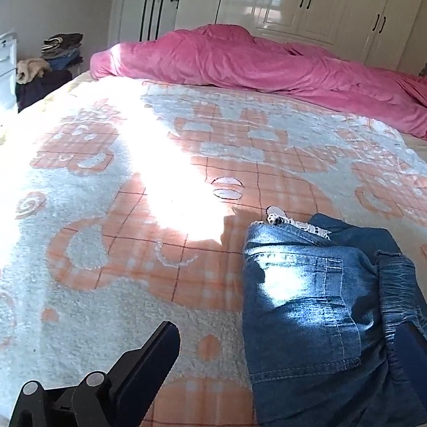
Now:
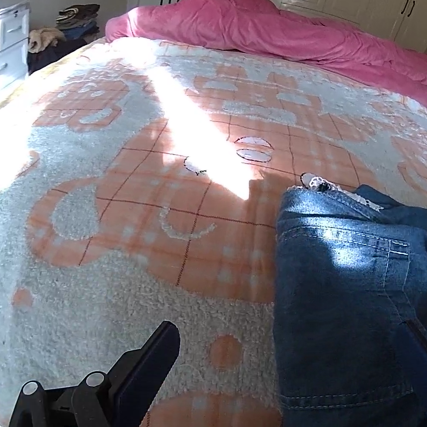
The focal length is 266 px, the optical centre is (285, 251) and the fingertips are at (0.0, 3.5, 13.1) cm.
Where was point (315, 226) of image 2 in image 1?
[269, 252]
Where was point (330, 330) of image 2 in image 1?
[280, 325]
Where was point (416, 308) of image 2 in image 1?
[352, 309]
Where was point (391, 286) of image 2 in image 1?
[330, 293]
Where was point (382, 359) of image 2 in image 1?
[318, 345]
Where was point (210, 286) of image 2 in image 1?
[196, 301]
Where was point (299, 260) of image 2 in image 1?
[257, 278]
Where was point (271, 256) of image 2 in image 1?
[240, 276]
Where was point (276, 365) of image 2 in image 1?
[245, 356]
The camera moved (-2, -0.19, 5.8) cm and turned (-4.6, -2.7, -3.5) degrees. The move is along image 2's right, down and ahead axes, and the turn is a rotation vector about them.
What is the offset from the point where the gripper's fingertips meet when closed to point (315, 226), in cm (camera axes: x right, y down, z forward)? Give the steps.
Same point in image 1: (269, 252)
Lens distortion: small
With the camera's turn undone = (269, 252) rotated by (4.6, 2.7, 3.5) degrees = (282, 230)
Parallax in x = 282 - 315 = -33 px
Pixels from centre = 282 - 285 = -3 px
Depth = (focal length × move right - pixels from centre × move ahead) / parallax = (266 × (-2) - (-3) × 5.8) / (-33) = (-532 - (-17.4)) / (-33) = -514.6 / (-33) = 15.6 cm
Right of the camera = (x - centre x) × depth / focal length = (315 - 285) × 15.6 / 266 = 1.8 cm
Down from the camera = (y - centre y) × depth / focal length = (226 - 251) × 15.6 / 266 = -1.5 cm
Offset = (right, down, depth) - fingertips = (1.8, -1.5, 15.6) - (0.0, 3.5, 13.1) = (1.8, -5.0, 2.5) cm
Is that point where the fingertips would close? no
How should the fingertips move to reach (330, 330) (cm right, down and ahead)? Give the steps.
Same point in image 1: (280, 325)
Lens distortion: too large to triangulate
Estimated depth ≈ 12.4 cm
Right of the camera ≈ 2.2 cm
Down from the camera ≈ 3.8 cm
Offset = (right, down, depth) - fingertips = (2.2, 3.8, 12.4) - (0.0, 3.5, 13.1) = (2.2, 0.3, -0.7) cm
Is that point where the fingertips would close? maybe
